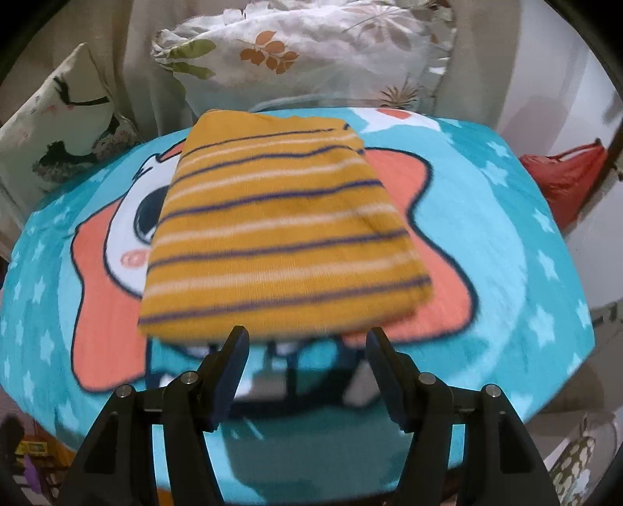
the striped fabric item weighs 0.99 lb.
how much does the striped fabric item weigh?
it weighs 0.99 lb.
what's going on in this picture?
a black two-fingered gripper is over a turquoise cloth with a cartoon dog face and white stars, with a mustard striped piece of fabric lying on it and patterned pillows behind.
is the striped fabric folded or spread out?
it looks neatly folded.
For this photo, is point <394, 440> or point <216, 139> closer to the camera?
point <394, 440>
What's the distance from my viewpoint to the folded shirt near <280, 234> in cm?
16.4 centimeters
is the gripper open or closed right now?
it's open
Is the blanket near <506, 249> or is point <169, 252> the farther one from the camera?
the blanket near <506, 249>
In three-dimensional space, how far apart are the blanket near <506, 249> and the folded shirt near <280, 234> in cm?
25.4 centimeters
